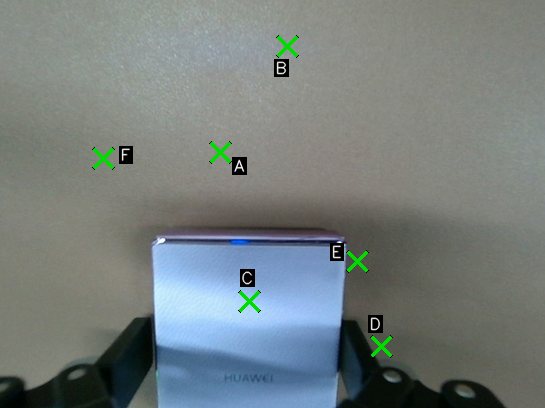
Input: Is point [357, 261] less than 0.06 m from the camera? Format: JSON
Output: {"estimate": false}
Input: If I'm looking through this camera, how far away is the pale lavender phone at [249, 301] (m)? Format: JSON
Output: {"estimate_m": 0.129}
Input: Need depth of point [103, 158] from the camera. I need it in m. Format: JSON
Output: {"estimate_m": 0.139}
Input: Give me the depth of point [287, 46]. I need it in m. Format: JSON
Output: {"estimate_m": 0.133}
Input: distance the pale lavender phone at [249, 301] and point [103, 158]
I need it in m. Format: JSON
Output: {"estimate_m": 0.081}
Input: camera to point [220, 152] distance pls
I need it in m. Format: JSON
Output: {"estimate_m": 0.139}
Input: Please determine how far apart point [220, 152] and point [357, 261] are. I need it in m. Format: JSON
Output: {"estimate_m": 0.072}
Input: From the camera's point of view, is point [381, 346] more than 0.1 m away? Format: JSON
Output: {"estimate": true}
